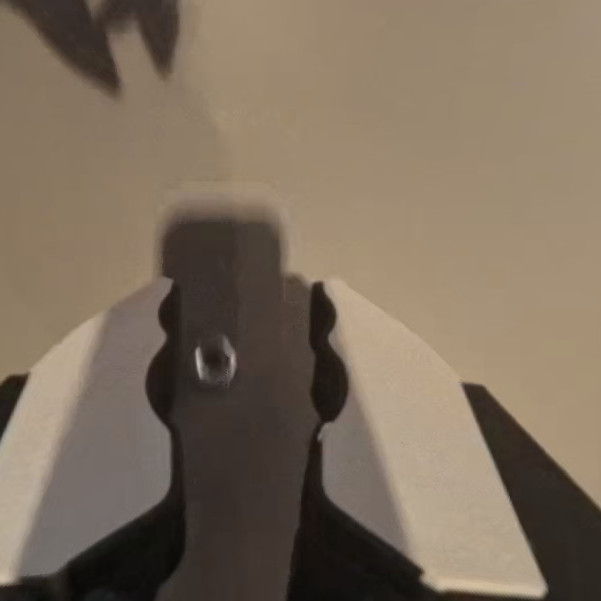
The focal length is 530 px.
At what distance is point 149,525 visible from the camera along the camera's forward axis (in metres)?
0.065

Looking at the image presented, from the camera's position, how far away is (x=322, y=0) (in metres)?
0.230

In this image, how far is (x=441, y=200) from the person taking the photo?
8.64 inches

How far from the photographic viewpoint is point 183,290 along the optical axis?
0.209 meters

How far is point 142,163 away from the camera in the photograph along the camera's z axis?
216 mm

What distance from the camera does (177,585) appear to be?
0.190 metres

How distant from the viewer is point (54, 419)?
0.079 m

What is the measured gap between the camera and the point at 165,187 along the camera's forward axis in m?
0.215
